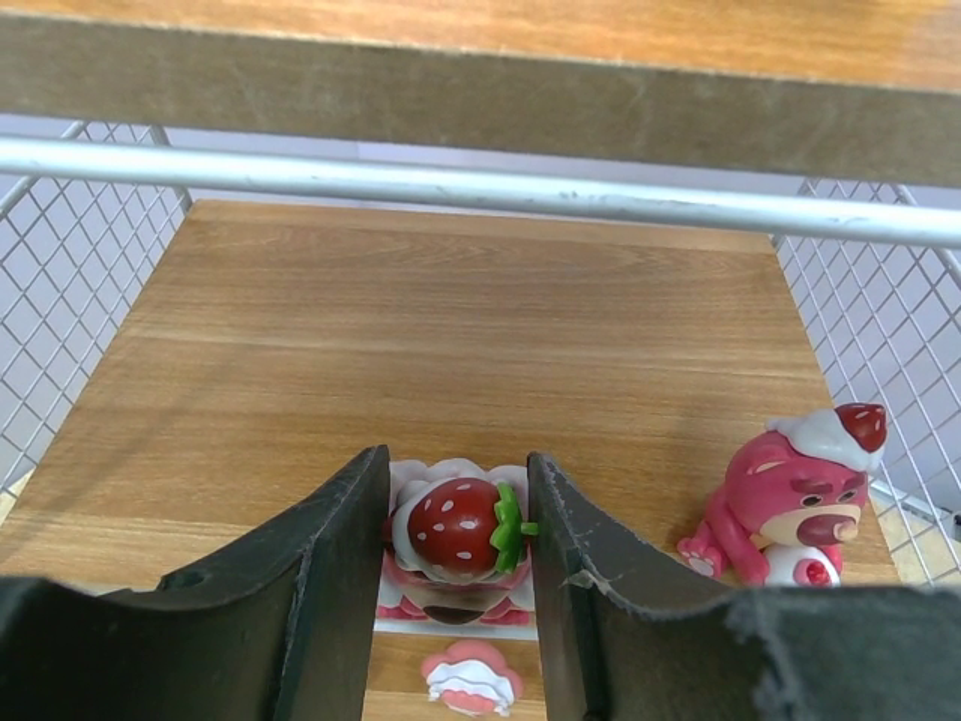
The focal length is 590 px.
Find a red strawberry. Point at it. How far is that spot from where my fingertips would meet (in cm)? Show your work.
Where the fingertips would meet: pixel (457, 462), depth ≈ 14.8 cm
Red strawberry: pixel (862, 419), depth ≈ 14.5 cm
Ahead = object depth − fingertip depth = 14.5 − 14.8 = -0.3 cm
Right of the fingertips ≈ 10.2 cm
Down from the fingertips ≈ -1.1 cm
Straight-line distance = √(ahead² + right² + down²) = √((-0.3)² + 10.2² + (-1.1)²) = 10.3 cm
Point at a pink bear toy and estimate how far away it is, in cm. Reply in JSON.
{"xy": [796, 484], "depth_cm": 14.8}
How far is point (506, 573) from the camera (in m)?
0.13
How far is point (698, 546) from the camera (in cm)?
17.7
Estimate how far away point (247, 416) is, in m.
0.21
